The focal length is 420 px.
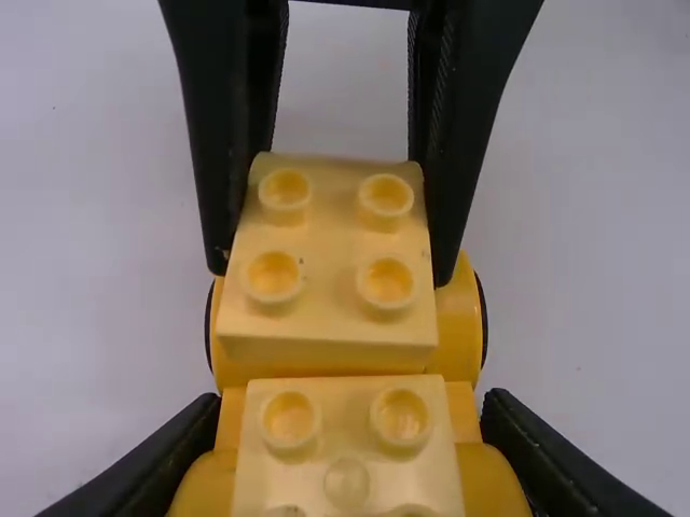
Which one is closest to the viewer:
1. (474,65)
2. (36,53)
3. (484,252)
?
(474,65)

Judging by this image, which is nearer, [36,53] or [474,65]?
[474,65]

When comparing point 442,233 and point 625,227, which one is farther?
point 625,227

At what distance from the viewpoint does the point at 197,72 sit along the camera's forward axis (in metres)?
0.06

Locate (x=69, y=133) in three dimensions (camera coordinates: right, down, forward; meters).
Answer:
(-0.118, -0.054, 0.172)

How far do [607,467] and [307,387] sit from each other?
79 mm

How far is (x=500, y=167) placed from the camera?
0.521 feet

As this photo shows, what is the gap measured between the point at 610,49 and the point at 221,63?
0.23 m

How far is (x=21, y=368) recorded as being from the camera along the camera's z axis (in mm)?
112

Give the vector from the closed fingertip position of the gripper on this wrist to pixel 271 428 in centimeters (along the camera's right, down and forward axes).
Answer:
(-1.3, -0.9, -3.1)

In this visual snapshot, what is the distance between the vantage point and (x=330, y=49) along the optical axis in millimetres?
212

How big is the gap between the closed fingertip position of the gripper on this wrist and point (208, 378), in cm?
4.2

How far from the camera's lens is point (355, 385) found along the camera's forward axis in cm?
6.7

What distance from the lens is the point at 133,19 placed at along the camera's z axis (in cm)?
23.2

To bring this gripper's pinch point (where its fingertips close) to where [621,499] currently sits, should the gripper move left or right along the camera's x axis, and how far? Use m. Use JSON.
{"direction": "right", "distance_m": 0.034}

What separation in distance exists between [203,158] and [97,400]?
3.09 inches

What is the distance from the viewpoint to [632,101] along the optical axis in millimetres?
185

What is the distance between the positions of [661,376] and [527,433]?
67mm

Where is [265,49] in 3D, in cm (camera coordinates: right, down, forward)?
(-2.0, -4.9, 9.5)

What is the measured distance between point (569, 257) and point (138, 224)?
0.14m

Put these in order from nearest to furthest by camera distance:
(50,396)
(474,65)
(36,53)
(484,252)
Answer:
1. (474,65)
2. (50,396)
3. (484,252)
4. (36,53)

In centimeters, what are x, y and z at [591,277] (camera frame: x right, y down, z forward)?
(7.3, 0.5, 12.9)

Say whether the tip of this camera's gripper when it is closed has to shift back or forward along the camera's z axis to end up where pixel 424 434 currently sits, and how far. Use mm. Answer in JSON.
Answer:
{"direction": "back", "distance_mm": 33}

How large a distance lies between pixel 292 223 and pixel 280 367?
0.02m

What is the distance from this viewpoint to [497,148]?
16.6 cm

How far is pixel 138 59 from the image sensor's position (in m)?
0.21
